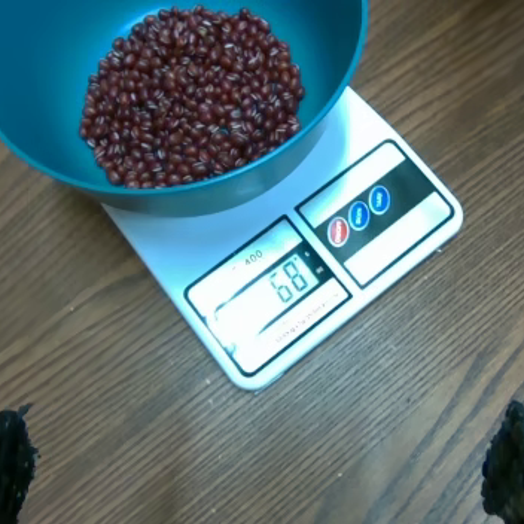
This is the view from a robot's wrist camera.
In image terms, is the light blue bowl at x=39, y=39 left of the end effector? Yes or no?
yes
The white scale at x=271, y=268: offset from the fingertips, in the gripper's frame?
right by 2 millimetres, down by 37 millimetres, forward by 154 millimetres
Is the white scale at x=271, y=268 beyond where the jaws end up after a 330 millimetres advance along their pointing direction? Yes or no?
no
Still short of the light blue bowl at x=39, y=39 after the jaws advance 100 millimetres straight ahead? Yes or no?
yes
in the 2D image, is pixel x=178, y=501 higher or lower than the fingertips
lower
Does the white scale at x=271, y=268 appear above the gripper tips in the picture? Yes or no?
yes
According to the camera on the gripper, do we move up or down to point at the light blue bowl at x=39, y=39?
up
